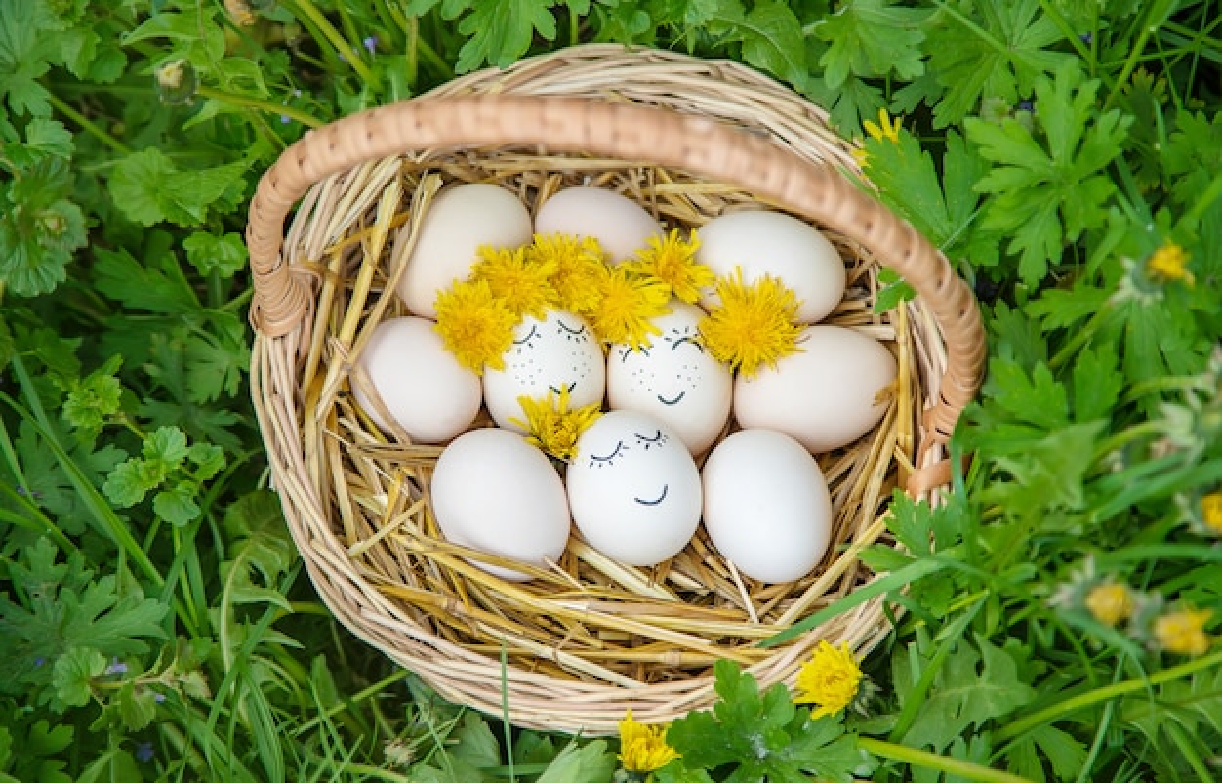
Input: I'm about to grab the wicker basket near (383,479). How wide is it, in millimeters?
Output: 248 millimeters
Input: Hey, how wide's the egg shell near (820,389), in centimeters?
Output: 4.2 centimeters
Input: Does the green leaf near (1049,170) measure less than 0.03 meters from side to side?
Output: no
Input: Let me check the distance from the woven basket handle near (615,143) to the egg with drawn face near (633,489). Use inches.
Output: 5.4 inches
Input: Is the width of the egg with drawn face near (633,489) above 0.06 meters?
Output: no
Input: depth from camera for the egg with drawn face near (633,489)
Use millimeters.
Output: 599 millimeters
